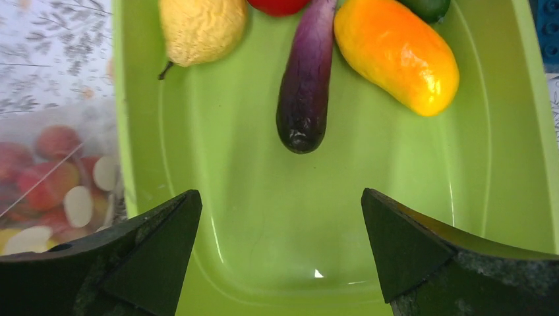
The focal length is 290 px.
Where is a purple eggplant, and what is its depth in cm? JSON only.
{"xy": [301, 112], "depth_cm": 22.7}
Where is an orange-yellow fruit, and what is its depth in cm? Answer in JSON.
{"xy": [395, 49], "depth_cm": 21.3}
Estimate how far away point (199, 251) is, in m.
0.260
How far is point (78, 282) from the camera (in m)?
0.061
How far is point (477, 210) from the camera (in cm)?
22.9
